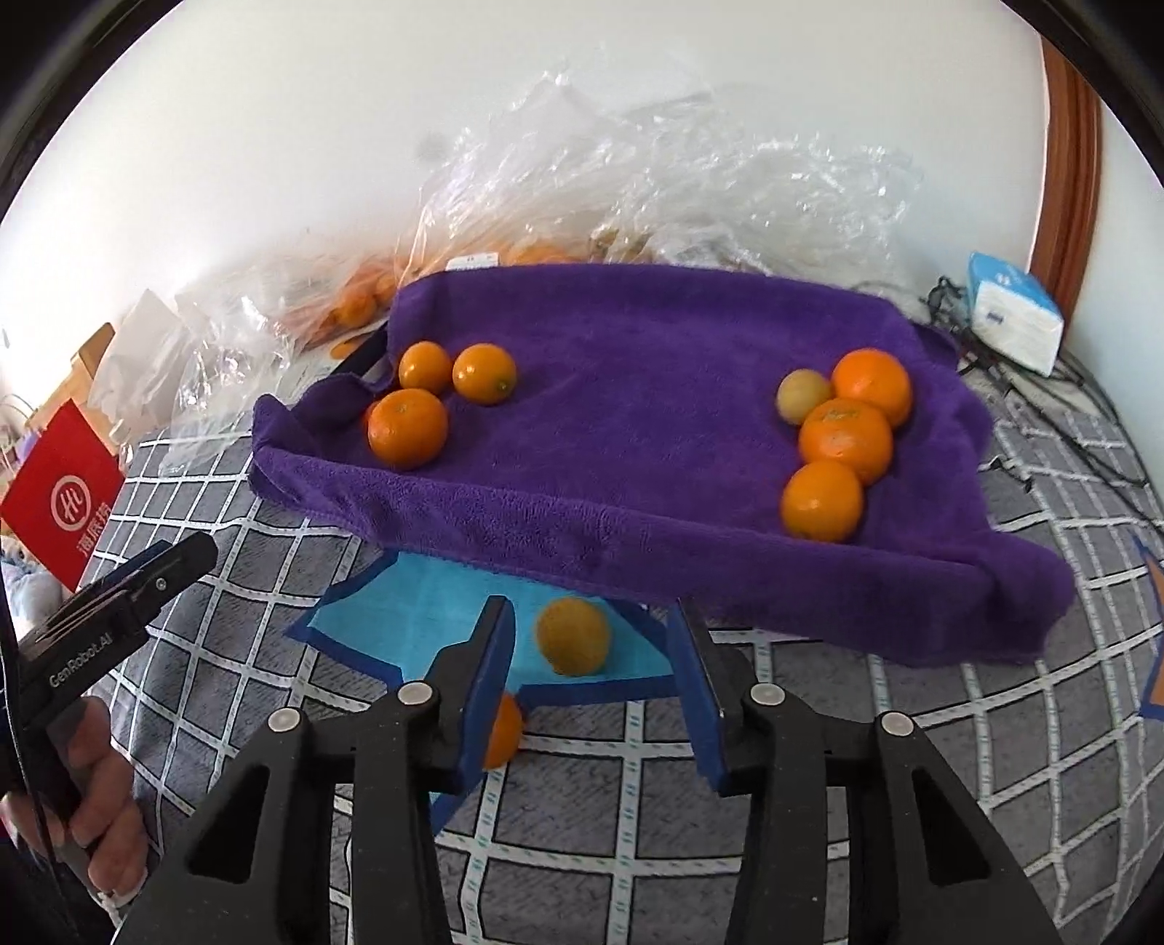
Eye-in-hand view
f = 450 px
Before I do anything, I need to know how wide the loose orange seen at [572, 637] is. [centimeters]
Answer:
I'd estimate 2.4 cm.
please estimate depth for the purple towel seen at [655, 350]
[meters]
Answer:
Its depth is about 0.251 m.
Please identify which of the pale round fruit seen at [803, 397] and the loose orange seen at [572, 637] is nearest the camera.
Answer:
Pretty sure it's the loose orange.
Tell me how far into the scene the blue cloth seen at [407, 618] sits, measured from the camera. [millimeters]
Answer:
Estimated at 160 mm.
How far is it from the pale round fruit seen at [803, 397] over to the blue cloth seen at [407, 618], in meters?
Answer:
roughly 0.194 m
